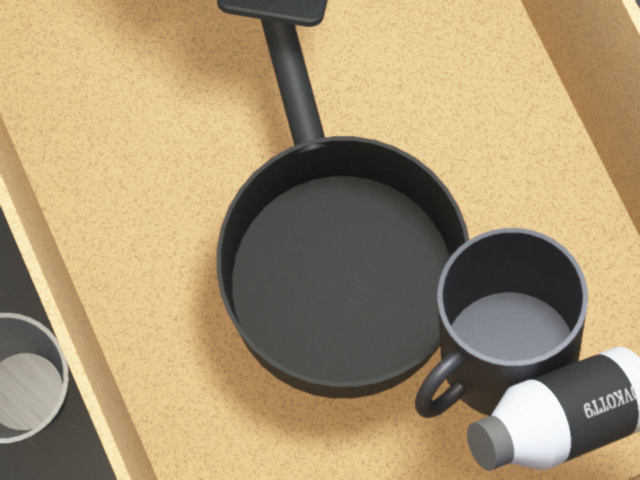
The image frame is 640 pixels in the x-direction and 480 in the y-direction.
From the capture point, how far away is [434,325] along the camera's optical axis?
119.8 cm

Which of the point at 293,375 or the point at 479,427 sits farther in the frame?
the point at 293,375

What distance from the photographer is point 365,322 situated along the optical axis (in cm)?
119.8

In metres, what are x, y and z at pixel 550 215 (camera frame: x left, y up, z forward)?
(-0.167, 0.018, 1.218)

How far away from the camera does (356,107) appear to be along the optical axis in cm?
123.5

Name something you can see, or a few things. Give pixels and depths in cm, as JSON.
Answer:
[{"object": "mug", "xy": [504, 318], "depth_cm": 109.8}, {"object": "bottle", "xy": [562, 414], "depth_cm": 98.0}]

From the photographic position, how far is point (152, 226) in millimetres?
1217

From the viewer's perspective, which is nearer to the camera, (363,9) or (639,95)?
(639,95)

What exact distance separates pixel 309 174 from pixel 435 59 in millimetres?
133

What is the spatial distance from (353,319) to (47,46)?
306 millimetres

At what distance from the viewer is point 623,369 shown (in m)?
1.006

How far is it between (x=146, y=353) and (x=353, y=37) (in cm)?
27.9

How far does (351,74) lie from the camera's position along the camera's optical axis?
1240mm

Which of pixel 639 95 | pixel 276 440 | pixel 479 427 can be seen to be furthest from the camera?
pixel 276 440

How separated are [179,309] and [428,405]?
0.256 metres

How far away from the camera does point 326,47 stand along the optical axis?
4.082 ft

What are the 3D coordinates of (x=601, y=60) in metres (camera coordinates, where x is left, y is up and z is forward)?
(-0.187, 0.119, 1.118)

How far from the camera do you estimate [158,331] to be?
1.202 m
